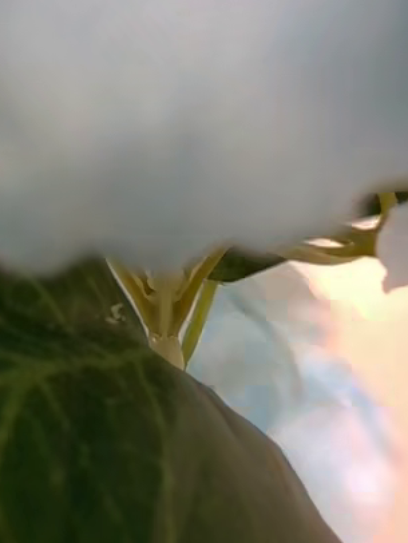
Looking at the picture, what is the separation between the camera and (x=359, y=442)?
0.687ft

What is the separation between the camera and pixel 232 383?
22.8 cm

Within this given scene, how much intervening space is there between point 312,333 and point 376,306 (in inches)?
1.04

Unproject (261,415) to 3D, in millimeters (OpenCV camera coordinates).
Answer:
(23, 59, 223)

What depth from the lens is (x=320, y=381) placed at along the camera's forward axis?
214 mm

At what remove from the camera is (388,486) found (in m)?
0.21

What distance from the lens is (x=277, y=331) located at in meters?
0.22

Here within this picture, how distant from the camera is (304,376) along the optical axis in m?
0.22

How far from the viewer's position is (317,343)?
21.4 centimetres

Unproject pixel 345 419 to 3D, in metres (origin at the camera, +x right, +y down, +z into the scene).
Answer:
(0.054, 0.056, 0.211)

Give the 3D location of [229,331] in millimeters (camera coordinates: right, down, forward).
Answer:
(10, 25, 229)

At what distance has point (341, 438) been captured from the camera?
212mm

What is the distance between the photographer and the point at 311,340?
0.704 feet

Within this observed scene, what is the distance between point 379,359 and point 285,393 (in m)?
0.04
